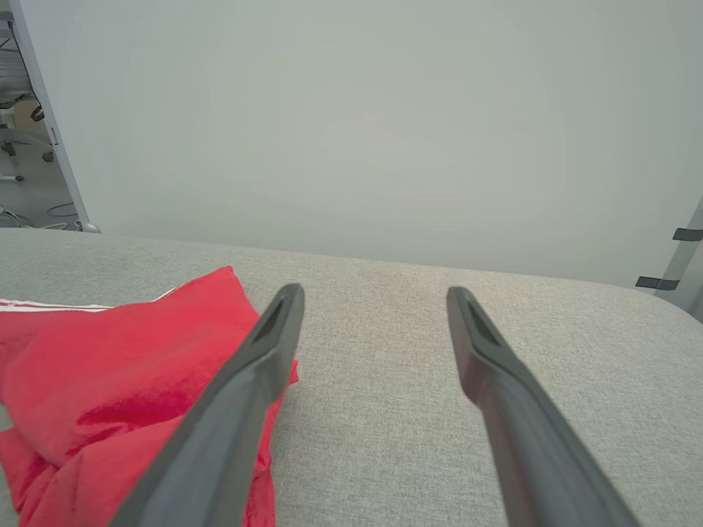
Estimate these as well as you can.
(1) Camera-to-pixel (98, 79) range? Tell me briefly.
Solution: The camera's distance to pixel (98, 79) comes out to 65.7cm.
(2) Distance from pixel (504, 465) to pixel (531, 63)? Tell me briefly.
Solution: The 3D distance between pixel (531, 63) and pixel (504, 465) comes to 56.9cm.
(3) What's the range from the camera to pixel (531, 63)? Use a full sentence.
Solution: Relative to the camera, pixel (531, 63) sits at a depth of 48.3cm.
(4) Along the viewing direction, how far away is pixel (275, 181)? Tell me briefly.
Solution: The z-distance from the camera to pixel (275, 181) is 66.7cm.
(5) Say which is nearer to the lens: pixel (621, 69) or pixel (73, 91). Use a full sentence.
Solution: When pixel (621, 69) and pixel (73, 91) are compared by distance to the camera, the closer is pixel (621, 69).
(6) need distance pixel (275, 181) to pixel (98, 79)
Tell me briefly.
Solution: As the crow flies, pixel (275, 181) to pixel (98, 79) is 37.8cm.
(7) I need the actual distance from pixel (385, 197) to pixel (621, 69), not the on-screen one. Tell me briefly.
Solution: A string stretched from pixel (385, 197) to pixel (621, 69) would measure 37.8cm.
